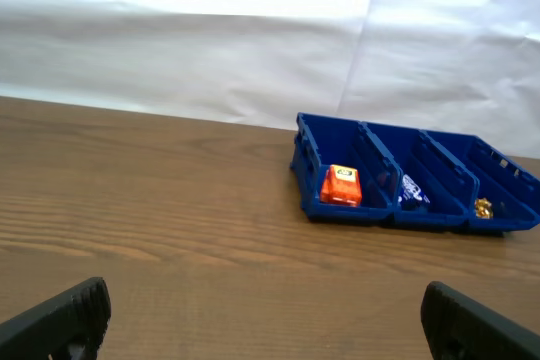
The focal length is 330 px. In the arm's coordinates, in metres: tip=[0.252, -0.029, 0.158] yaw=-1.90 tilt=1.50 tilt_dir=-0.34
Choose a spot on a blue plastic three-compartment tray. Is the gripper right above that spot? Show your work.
Blue plastic three-compartment tray: pixel (460, 170)
Spot straight below the gripper: below the picture
Gap right in the picture ≈ 0.243 m
Gap up in the picture ≈ 0.295 m
Picture right, in the arm's axes = (cos(yaw), sin(yaw)) = (cos(-1.90), sin(-1.90)) = (-0.323, -0.946)
Picture up, in the arm's axes = (-sin(yaw), cos(yaw)) = (0.946, -0.323)
Move = gap right × picture right + gap up × picture up = 0.243 × (-0.323, -0.946) + 0.295 × (0.946, -0.323) = (0.201, -0.325) m
New position = tip + move = (0.252, -0.029) + (0.201, -0.325) = (0.453, -0.354) m
Length of the move = √(0.201² + (-0.325)²) = 0.382 m
Lined up (within 0.02 m)? 0.382 ≥ 0.02, so no
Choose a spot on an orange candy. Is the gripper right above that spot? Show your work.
Orange candy: pixel (340, 188)
Spot straight below the gripper: below the picture
Gap right in the picture ≈ 0.099 m
Gap up in the picture ≈ 0.270 m
Picture right, in the arm's axes = (cos(yaw), sin(yaw)) = (cos(-1.90), sin(-1.90)) = (-0.323, -0.946)
Picture up, in the arm's axes = (-sin(yaw), cos(yaw)) = (0.946, -0.323)
Move = gap right × picture right + gap up × picture up = 0.099 × (-0.323, -0.946) + 0.270 × (0.946, -0.323) = (0.223, -0.181) m
New position = tip + move = (0.252, -0.029) + (0.223, -0.181) = (0.475, -0.210) m
Length of the move = √(0.223² + (-0.181)²) = 0.287 m
Lined up (within 0.02 m)? 0.287 ≥ 0.02, so no
